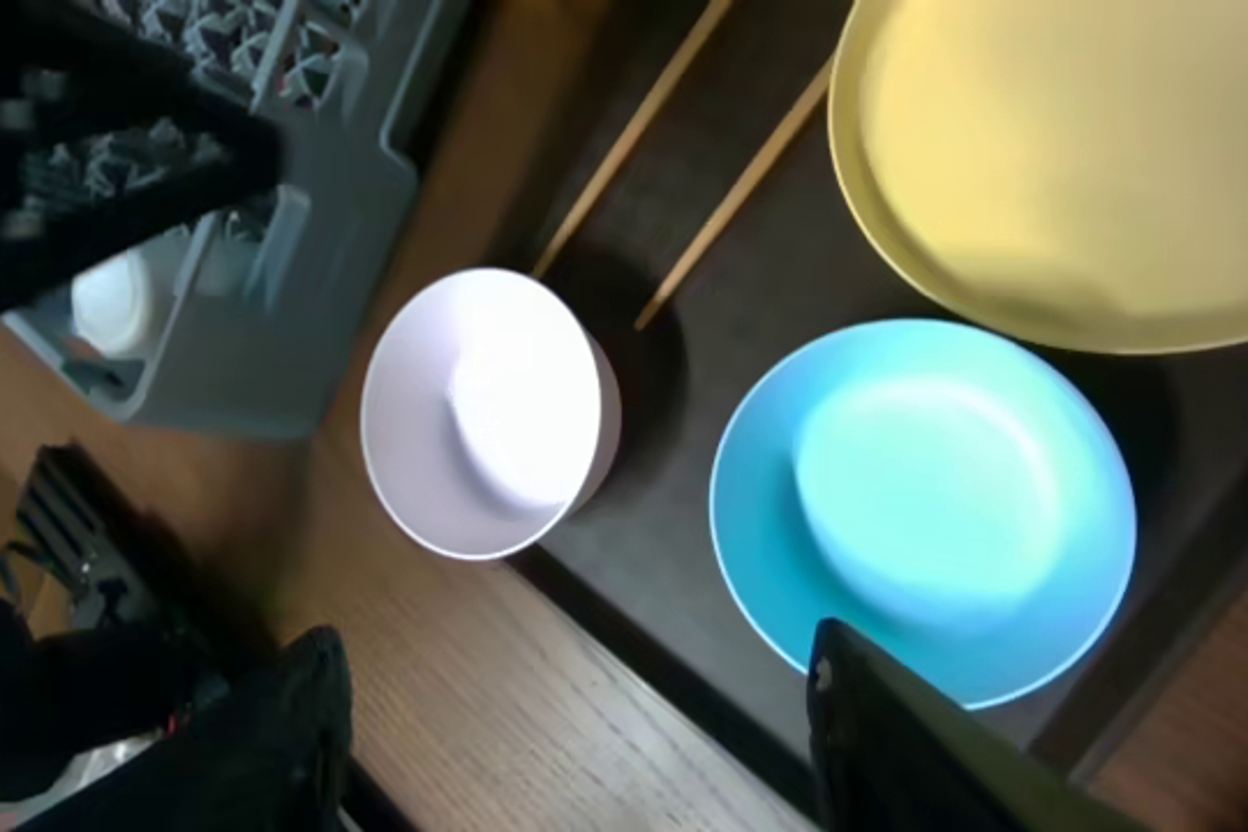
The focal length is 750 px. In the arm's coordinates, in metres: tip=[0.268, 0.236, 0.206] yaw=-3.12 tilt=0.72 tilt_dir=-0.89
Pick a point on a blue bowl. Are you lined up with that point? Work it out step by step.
Blue bowl: at (923, 504)
Where the gripper would land if lowered straight down: (834, 564)
Error right in the picture ~ 0.031 m
Error up in the picture ~ 0.022 m
Picture right, in the arm's axes = (cos(yaw), sin(yaw)) = (cos(-3.12), sin(-3.12)) = (-1.000, -0.022)
Picture up, in the arm's axes = (-sin(yaw), cos(yaw)) = (0.022, -1.000)
Move = error right * picture right + error up * picture up = 0.031 * (-1.000, -0.022) + 0.022 * (0.022, -1.000) = (-0.031, -0.023) m
New position = tip + move = (0.268, 0.236) + (-0.031, -0.023) = (0.237, 0.213) m
Length of the move = sqrt((-0.031)**2 + (-0.023)**2) = 0.039 m
Lined up (within 0.02 m)? 0.039 >= 0.02, so no
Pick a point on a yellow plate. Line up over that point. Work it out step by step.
Yellow plate: at (1071, 135)
Where the gripper would land if lowered straight down: (834, 564)
Error right in the picture ~ 0.083 m
Error up in the picture ~ 0.147 m
Picture right, in the arm's axes = (cos(yaw), sin(yaw)) = (cos(-3.12), sin(-3.12)) = (-1.000, -0.022)
Picture up, in the arm's axes = (-sin(yaw), cos(yaw)) = (0.022, -1.000)
Move = error right * picture right + error up * picture up = 0.083 * (-1.000, -0.022) + 0.147 * (0.022, -1.000) = (-0.080, -0.149) m
New position = tip + move = (0.268, 0.236) + (-0.080, -0.149) = (0.188, 0.087) m
Length of the move = sqrt((-0.080)**2 + (-0.149)**2) = 0.169 m
Lined up to begin with (within 0.02 m)? 0.169 >= 0.02, so no
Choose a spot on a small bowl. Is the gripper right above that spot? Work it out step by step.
Small bowl: at (491, 403)
Where the gripper would land if lowered straight down: (834, 564)
Error right in the picture ~ -0.154 m
Error up in the picture ~ 0.069 m
Picture right, in the arm's axes = (cos(yaw), sin(yaw)) = (cos(-3.12), sin(-3.12)) = (-1.000, -0.022)
Picture up, in the arm's axes = (-sin(yaw), cos(yaw)) = (0.022, -1.000)
Move = error right * picture right + error up * picture up = -0.154 * (-1.000, -0.022) + 0.069 * (0.022, -1.000) = (0.156, -0.066) m
New position = tip + move = (0.268, 0.236) + (0.156, -0.066) = (0.424, 0.170) m
Length of the move = sqrt(0.156**2 + (-0.066)**2) = 0.169 m
Lined up (within 0.02 m)? 0.169 >= 0.02, so no
